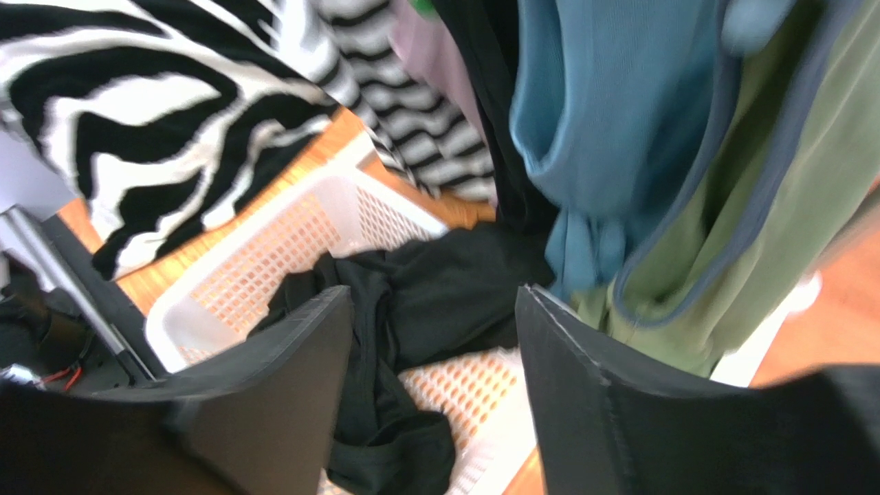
> which direction should the gripper slide sideways so it gets farther from the basket at (340, 215)?
right
> Where the basket at (340, 215) currently is, that's where the black garment at (435, 286) should go; what's the move in the camera's left/right, up/down and forward/back directions? (in centimetres)
11.3 to the left, then 7.5 up, then 10.3 forward
